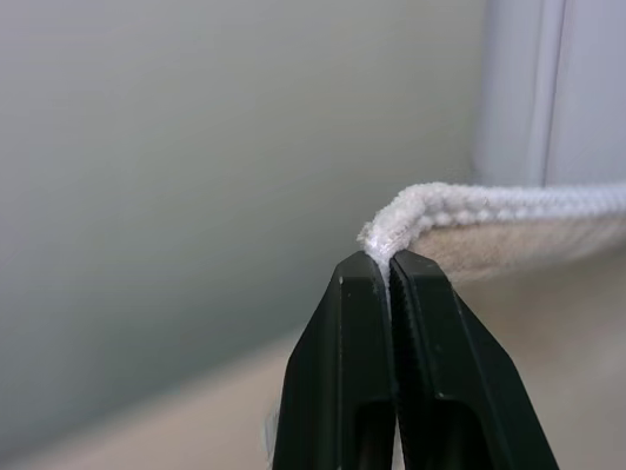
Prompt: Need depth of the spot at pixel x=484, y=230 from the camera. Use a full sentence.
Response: The distance from the camera to the spot at pixel x=484, y=230 is 4.4 inches.

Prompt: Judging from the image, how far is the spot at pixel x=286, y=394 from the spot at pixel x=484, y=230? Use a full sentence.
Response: The estimated distance from the spot at pixel x=484, y=230 to the spot at pixel x=286, y=394 is 2.7 inches.

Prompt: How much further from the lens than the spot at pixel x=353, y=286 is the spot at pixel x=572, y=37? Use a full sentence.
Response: The depth offset of the spot at pixel x=572, y=37 relative to the spot at pixel x=353, y=286 is 26.1 inches.

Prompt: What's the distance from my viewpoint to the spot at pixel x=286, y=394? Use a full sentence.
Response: The camera sees the spot at pixel x=286, y=394 at a depth of 2.6 inches.

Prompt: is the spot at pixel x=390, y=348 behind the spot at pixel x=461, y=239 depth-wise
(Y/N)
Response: N.

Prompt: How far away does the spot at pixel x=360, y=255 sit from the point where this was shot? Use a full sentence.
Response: In camera coordinates, the spot at pixel x=360, y=255 has a depth of 3.7 inches.

